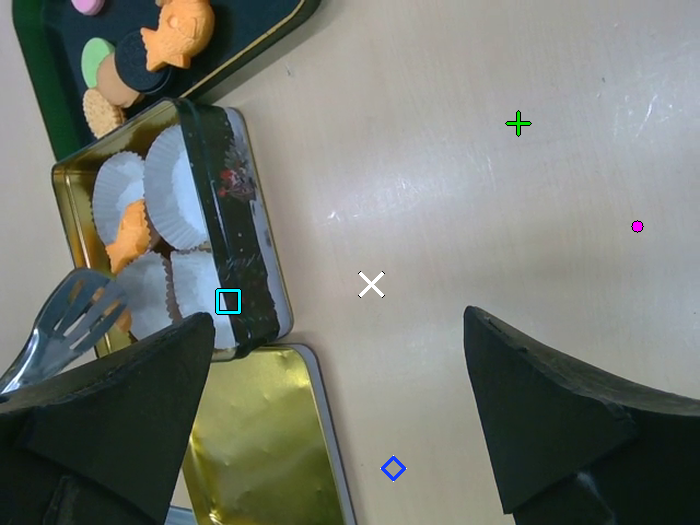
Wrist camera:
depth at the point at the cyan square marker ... 265 millimetres
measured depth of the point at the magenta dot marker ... 200 millimetres
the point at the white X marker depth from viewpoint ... 276 millimetres
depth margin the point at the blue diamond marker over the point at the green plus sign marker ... 72 millimetres
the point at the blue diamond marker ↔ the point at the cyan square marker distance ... 157 millimetres
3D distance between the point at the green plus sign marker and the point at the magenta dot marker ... 75 millimetres
